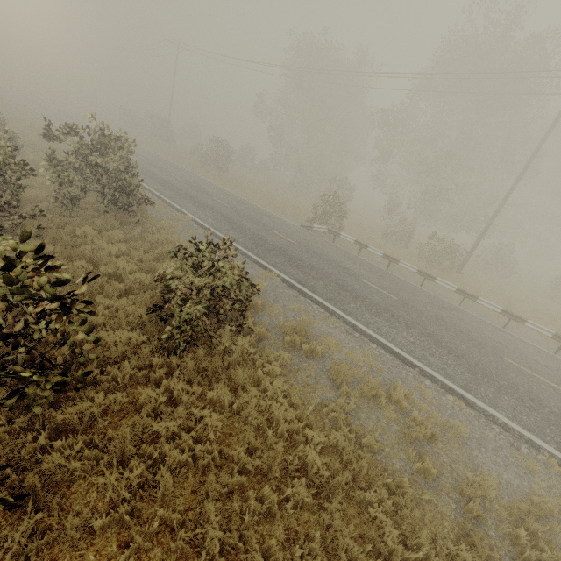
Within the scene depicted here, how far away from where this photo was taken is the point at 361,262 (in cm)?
1558

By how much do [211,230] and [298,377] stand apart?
9216 mm

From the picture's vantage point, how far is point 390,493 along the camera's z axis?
197 inches

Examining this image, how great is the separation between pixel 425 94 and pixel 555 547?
30.5 m

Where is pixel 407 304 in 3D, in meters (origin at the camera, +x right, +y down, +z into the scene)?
(5.34, 1.02, 11.83)

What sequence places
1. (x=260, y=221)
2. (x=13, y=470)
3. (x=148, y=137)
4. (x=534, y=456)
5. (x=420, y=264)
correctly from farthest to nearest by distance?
(x=148, y=137) → (x=420, y=264) → (x=260, y=221) → (x=534, y=456) → (x=13, y=470)

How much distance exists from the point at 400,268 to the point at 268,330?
12146mm

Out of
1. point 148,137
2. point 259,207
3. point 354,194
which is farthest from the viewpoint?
point 354,194

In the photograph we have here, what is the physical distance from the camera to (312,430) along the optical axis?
550 cm

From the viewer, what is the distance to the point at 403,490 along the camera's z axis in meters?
4.88

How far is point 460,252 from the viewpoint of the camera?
784 inches

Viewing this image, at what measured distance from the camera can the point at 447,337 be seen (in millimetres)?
10203

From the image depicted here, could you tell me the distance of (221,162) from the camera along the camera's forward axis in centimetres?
3030

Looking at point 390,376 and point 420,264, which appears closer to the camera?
point 390,376

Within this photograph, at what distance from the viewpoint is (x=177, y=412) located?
482 cm

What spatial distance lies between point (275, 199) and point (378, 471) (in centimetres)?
2255

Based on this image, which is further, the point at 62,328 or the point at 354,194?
the point at 354,194

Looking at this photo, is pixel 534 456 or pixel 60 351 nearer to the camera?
pixel 60 351

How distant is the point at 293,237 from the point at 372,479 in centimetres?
1236

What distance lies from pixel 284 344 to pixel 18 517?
5.46 metres
